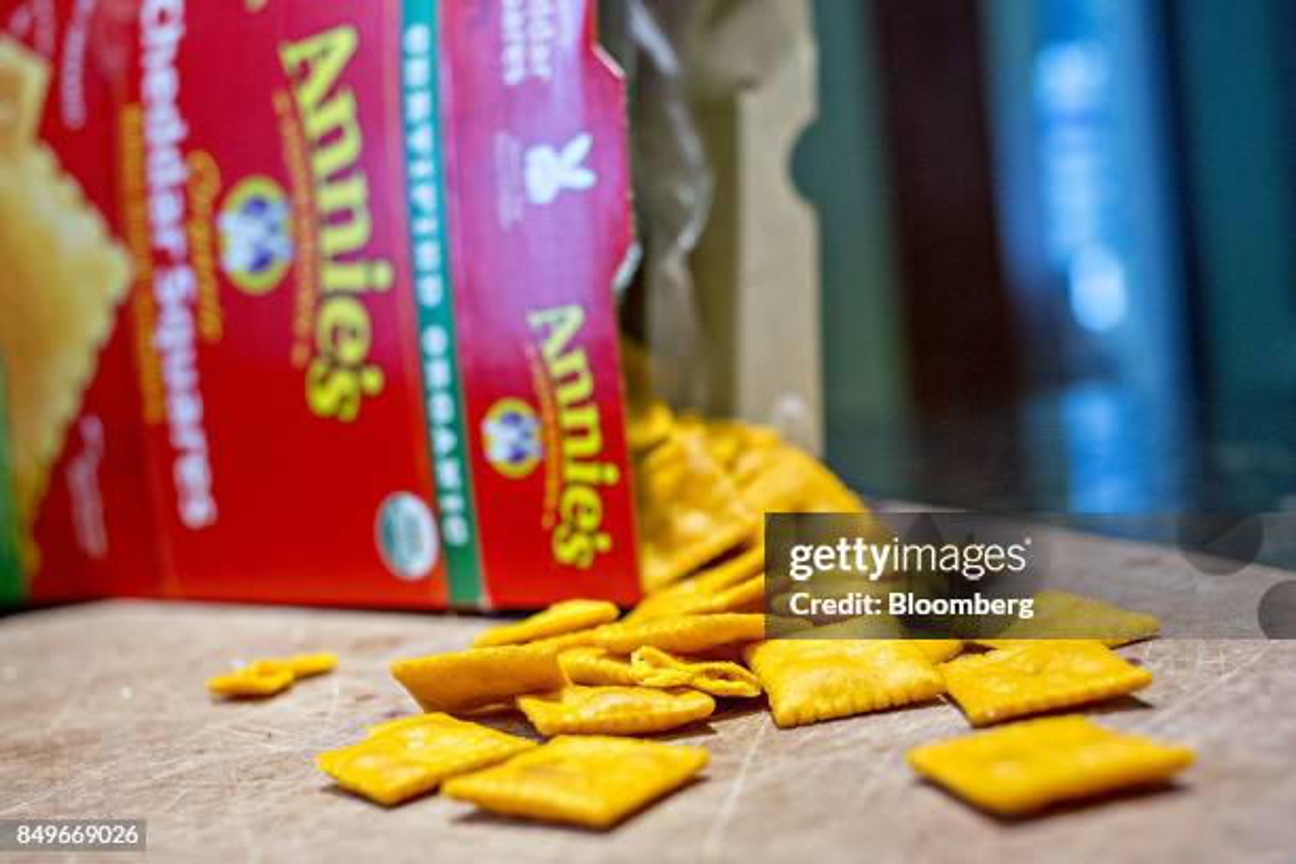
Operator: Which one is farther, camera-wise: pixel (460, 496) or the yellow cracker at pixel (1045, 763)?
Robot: pixel (460, 496)
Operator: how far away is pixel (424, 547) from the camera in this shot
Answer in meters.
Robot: 0.336 m
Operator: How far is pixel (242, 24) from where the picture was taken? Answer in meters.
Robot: 0.340 m
